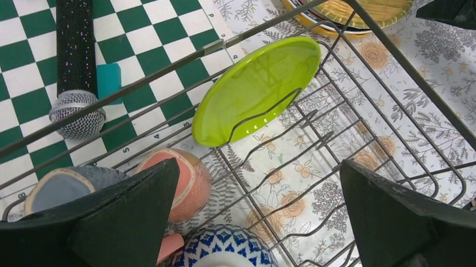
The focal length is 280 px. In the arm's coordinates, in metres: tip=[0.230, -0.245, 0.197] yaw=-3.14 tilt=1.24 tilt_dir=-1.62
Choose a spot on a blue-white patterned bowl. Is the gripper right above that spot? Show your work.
Blue-white patterned bowl: pixel (221, 258)
Going straight down, the gripper lands at: (237, 201)
Offset right in the image ≈ -0.015 m
Offset up in the image ≈ -0.052 m
Image right, in the arm's axes = (cos(yaw), sin(yaw)) = (cos(-3.14), sin(-3.14)) = (-1.000, -0.002)
Image up, in the arm's axes = (-sin(yaw), cos(yaw)) = (0.002, -1.000)
Move = offset right × image right + offset up × image up = -0.015 × (-1.000, -0.002) + (-0.052) × (0.002, -1.000) = (0.015, 0.052) m
Target = tip + move = (0.230, -0.245) + (0.015, 0.052) = (0.245, -0.193) m
Length of the move = √(0.015² + 0.052²) = 0.054 m
Lined up (within 0.02 m)? 0.054 ≥ 0.02, so no
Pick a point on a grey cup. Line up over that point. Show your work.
Grey cup: pixel (61, 187)
Going straight down, the gripper lands at: (237, 201)
Offset right in the image ≈ -0.131 m
Offset up in the image ≈ -0.003 m
Image right, in the arm's axes = (cos(yaw), sin(yaw)) = (cos(-3.14), sin(-3.14)) = (-1.000, -0.002)
Image up, in the arm's axes = (-sin(yaw), cos(yaw)) = (0.002, -1.000)
Move = offset right × image right + offset up × image up = -0.131 × (-1.000, -0.002) + (-0.003) × (0.002, -1.000) = (0.131, 0.003) m
Target = tip + move = (0.230, -0.245) + (0.131, 0.003) = (0.361, -0.242) m
Length of the move = √(0.131² + 0.003²) = 0.131 m
Lined up to begin with (within 0.02 m)? 0.131 ≥ 0.02, so no
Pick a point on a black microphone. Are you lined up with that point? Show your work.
Black microphone: pixel (74, 43)
Going straight down, the gripper lands at: (237, 201)
Offset right in the image ≈ -0.194 m
Offset up in the image ≈ 0.171 m
Image right, in the arm's axes = (cos(yaw), sin(yaw)) = (cos(-3.14), sin(-3.14)) = (-1.000, -0.002)
Image up, in the arm's axes = (-sin(yaw), cos(yaw)) = (0.002, -1.000)
Move = offset right × image right + offset up × image up = -0.194 × (-1.000, -0.002) + 0.171 × (0.002, -1.000) = (0.194, -0.171) m
Target = tip + move = (0.230, -0.245) + (0.194, -0.171) = (0.424, -0.416) m
Length of the move = √(0.194² + (-0.171)²) = 0.259 m
Lined up (within 0.02 m)? 0.259 ≥ 0.02, so no
